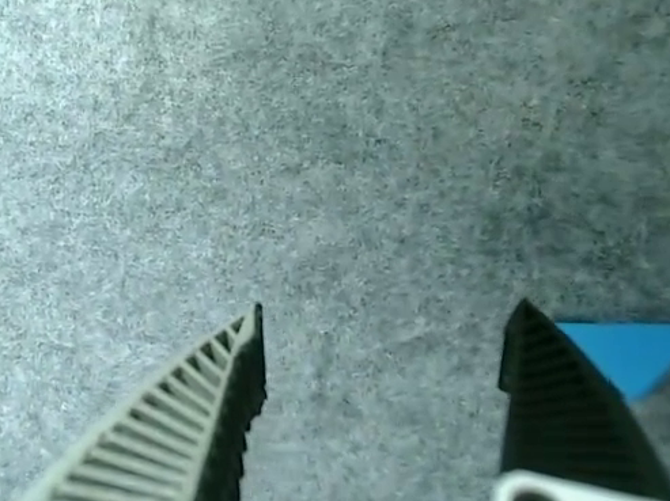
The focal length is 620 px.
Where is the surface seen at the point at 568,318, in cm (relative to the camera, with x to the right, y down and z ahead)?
(7.3, 2.1, 19.8)

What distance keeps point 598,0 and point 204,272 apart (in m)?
0.150

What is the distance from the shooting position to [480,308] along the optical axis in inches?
7.89

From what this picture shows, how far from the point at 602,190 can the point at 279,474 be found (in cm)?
14.2

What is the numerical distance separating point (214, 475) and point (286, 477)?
0.134m

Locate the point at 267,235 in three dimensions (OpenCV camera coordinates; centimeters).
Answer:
(-2.2, -0.5, 20.3)

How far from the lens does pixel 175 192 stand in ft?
0.670

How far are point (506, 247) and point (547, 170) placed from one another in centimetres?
2.7

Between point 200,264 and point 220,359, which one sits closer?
point 220,359

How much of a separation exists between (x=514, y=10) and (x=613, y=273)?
87 mm

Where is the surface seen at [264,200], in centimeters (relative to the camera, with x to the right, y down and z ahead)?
(-2.3, -1.7, 20.2)

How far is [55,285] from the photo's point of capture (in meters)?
0.212

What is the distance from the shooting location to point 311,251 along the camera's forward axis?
0.202 m

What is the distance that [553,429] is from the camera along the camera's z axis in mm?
90

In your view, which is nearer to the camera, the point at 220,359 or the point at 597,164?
the point at 220,359

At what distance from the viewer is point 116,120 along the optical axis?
0.668 feet

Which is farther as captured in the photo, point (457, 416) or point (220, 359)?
point (457, 416)

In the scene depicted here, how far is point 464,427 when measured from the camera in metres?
0.205

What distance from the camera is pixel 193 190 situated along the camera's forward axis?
0.668 feet

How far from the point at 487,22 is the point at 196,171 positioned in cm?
10.4

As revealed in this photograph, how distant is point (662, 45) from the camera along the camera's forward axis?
0.190 m
